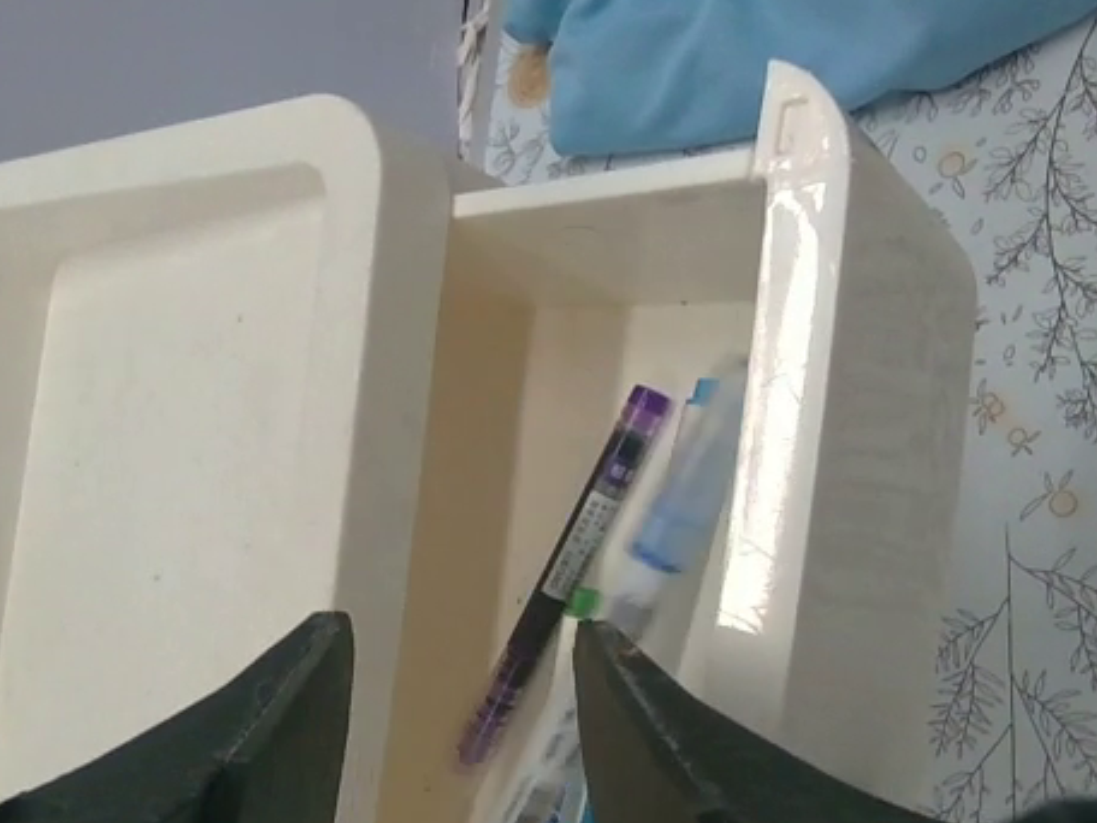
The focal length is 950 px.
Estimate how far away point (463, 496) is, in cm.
25.6
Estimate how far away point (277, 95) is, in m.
0.488
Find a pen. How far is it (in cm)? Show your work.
Position in the image: (645, 410)
Endpoints: (467, 767), (655, 390)
Apparent size = sqrt((655 - 467)^2 + (767 - 390)^2) = 421 px
Physical size: about 11.2 cm
Distance = focal length * physical size / apparent size = 950 * 11.2 / 421 = 25.3 cm
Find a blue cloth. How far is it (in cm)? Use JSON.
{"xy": [662, 25], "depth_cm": 41.4}
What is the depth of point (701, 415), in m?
0.217
